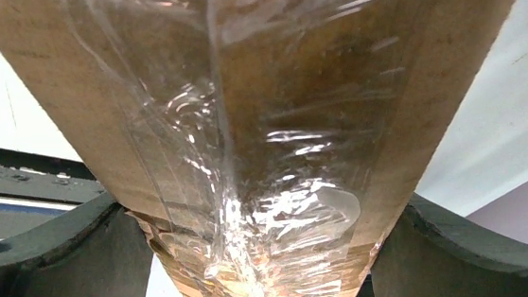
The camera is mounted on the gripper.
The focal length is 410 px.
how far to the taped box at pixel (241,37) from the fingertips
(in mm) Format: JSON
=> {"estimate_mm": 99}
